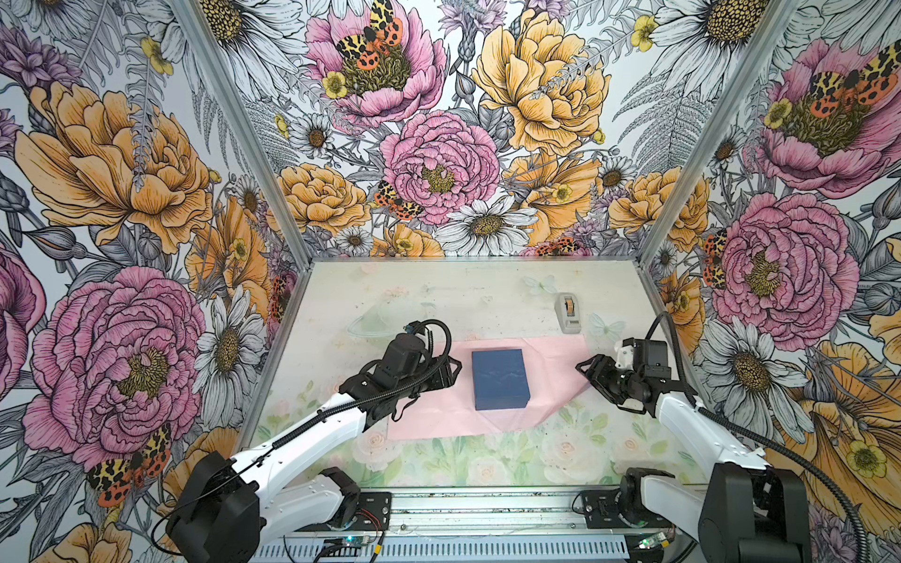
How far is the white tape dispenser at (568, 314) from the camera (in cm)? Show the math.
Endpoints: (568, 292), (568, 335)
Physical size ~ 13.2 cm
Size in the image = 335 - 292 = 43 px
Focal length ~ 360 px
Distance = focal length * physical size / size in the image = 360 * 13.2 / 43 = 110.5 cm
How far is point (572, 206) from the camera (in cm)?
112.6
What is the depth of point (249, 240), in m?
0.968
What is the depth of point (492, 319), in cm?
109.6
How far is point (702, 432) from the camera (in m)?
0.510
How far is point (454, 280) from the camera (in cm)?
119.8
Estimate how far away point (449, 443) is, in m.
0.846
